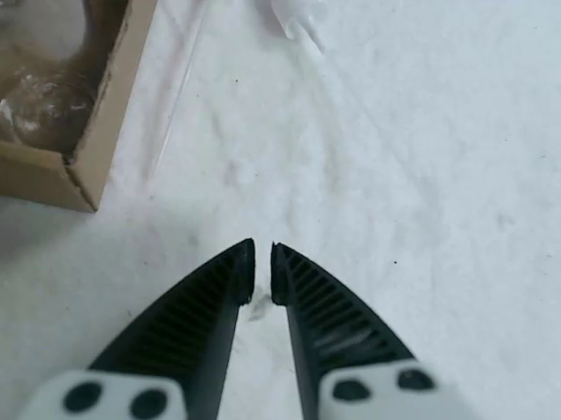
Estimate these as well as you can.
What is the distance between the camera and point (162, 17)? Report lengths in inches. Answer in a sentence.
Answer: From the viewpoint of this photo, point (162, 17) is 9 in away.
From this vantage point, how far off is point (219, 302)? Report lengths in inches. Answer in a sentence.
Answer: Relative to the camera, point (219, 302) sits at a depth of 4 in.
How far apart, point to point, are point (162, 17) and point (74, 243)? Report lengths in inches. Answer in a sentence.
Answer: Going straight from point (162, 17) to point (74, 243) covers 5 in.
What depth would a depth sensor at the camera report for point (481, 53)? Report lengths in inches. Answer in a sentence.
Answer: The estimated depth of point (481, 53) from the camera is 11 in.
What distance separates point (514, 182) from point (529, 54)? Report lengths in inches. Answer in a sentence.
Answer: From point (514, 182) to point (529, 54) it is 4 in.
Distance of point (529, 54) from the lens? Report lengths in inches. Answer in a sentence.
Answer: From the lens, point (529, 54) is about 11 in away.
How far are point (219, 302) and point (481, 53) from each other? Report lengths in inches. Answer in a sentence.
Answer: Measured in 3D, the distance from point (219, 302) to point (481, 53) is 11 in.
Which of point (474, 154) and point (74, 243) is at the front, depth-wise? Answer in a sentence.
Answer: Point (474, 154) and point (74, 243) differ in depth, and the closer of them is point (74, 243).
